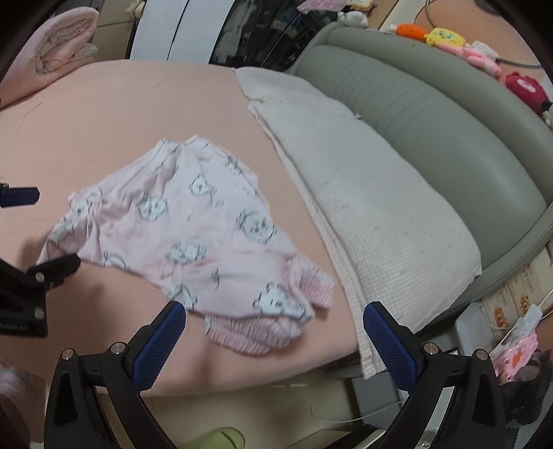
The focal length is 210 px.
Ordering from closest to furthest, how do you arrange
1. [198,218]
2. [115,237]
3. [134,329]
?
[134,329]
[115,237]
[198,218]

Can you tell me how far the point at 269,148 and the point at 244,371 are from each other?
39.5 centimetres

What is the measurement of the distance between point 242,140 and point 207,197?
0.215 m

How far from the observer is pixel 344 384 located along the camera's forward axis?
59.4 centimetres

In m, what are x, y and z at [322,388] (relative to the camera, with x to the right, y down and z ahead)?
(0.147, 0.470, 0.565)

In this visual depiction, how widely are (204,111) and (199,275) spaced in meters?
0.449

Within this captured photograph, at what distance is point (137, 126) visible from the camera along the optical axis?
303 millimetres

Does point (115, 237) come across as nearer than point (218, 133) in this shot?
Yes

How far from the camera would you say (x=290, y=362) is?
0.176 metres

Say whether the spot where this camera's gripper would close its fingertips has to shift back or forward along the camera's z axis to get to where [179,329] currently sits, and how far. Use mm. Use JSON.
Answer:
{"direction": "back", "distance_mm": 30}

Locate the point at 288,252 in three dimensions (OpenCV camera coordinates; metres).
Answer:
(0.012, 0.010, 0.211)

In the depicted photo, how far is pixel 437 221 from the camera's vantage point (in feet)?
1.098

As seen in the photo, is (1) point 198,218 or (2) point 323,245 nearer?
(1) point 198,218

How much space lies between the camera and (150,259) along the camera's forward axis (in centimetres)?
16.8

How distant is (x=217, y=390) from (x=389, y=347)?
14.2cm

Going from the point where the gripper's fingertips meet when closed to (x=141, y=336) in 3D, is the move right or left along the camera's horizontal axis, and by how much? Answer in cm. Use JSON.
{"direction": "left", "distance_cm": 5.8}

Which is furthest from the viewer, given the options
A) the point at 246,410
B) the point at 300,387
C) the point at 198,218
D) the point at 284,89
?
the point at 284,89

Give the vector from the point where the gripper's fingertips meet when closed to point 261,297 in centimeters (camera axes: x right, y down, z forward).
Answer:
(-1.1, -0.1, 0.5)

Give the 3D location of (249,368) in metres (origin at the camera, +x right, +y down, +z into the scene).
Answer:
(-0.023, 0.107, 0.159)

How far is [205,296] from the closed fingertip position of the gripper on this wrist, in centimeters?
6.0

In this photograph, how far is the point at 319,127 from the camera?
18.58 inches

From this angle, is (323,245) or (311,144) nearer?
(323,245)

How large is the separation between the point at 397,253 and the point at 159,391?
29.9 centimetres

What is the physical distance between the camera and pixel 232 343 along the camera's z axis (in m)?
0.151

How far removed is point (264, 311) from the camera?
0.127m

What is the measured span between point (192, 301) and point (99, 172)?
0.236 metres

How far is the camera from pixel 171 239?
0.189 meters
